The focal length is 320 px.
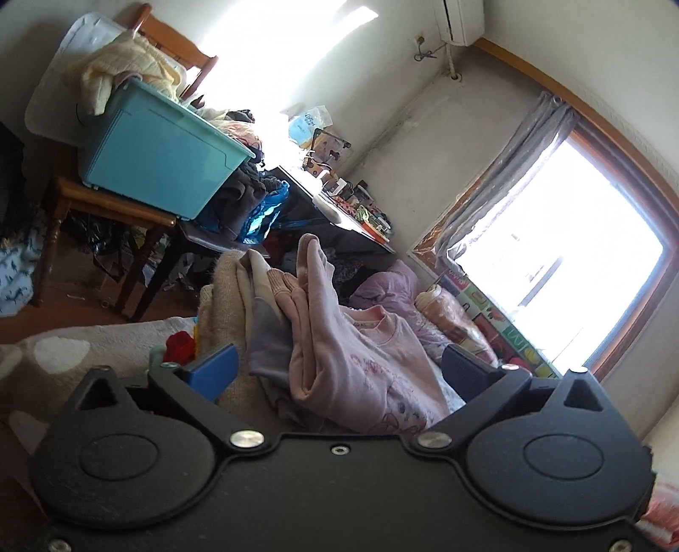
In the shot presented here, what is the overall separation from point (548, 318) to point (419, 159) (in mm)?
1383

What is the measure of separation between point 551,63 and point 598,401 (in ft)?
7.881

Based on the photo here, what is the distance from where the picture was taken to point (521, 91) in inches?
69.45

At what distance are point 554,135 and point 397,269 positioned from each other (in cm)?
137.9

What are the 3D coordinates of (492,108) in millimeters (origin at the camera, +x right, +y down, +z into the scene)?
(1078, -1175, 1848)

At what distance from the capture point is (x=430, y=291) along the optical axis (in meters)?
1.587

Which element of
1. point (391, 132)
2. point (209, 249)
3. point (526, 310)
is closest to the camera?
point (209, 249)

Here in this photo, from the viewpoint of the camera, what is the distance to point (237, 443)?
56 millimetres

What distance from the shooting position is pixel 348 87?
1.557 meters

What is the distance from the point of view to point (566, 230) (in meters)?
1.683

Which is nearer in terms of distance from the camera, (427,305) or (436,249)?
(427,305)

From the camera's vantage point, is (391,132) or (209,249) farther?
(391,132)

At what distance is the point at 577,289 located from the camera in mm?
1647

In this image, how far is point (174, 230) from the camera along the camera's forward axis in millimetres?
887

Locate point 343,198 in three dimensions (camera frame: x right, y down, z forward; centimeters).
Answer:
(1.7, -45.8, 191.7)

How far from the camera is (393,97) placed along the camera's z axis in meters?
1.883

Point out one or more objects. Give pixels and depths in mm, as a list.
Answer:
- beige bed cover (84, 353): 277 mm
- pale yellow knit (122, 68): 431 mm
- wooden chair (105, 204): 639 mm
- turquoise plastic storage bin (156, 161): 676 mm

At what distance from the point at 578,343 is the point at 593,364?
193 mm
